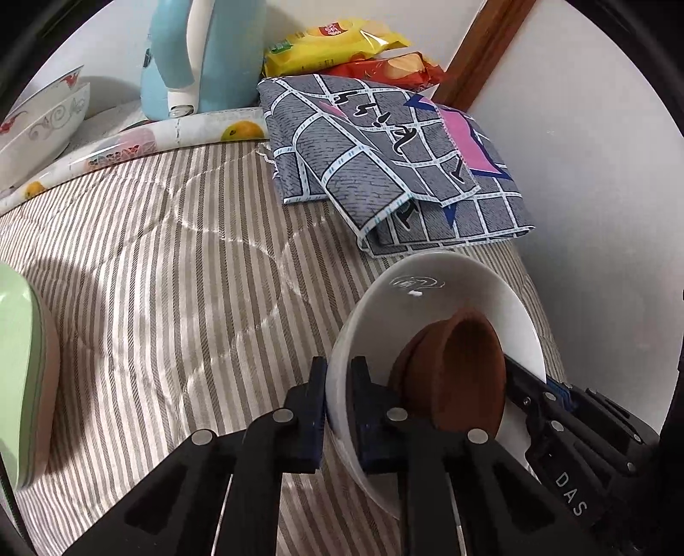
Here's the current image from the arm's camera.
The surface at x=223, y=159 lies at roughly 191 mm from the camera.
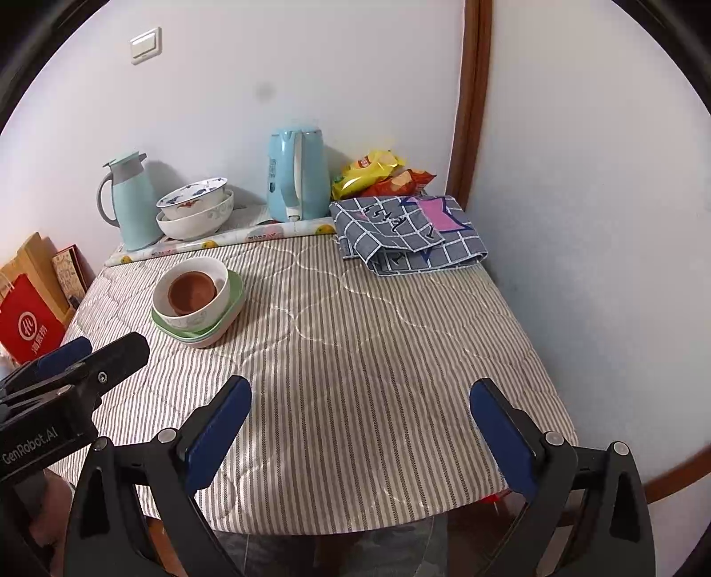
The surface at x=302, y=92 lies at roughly 487 mm from the camera.
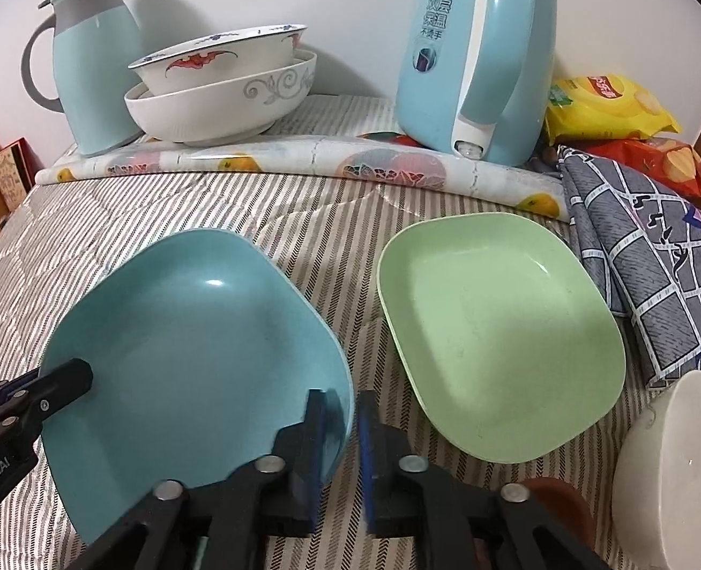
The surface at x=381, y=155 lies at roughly 234 mm from the camera.
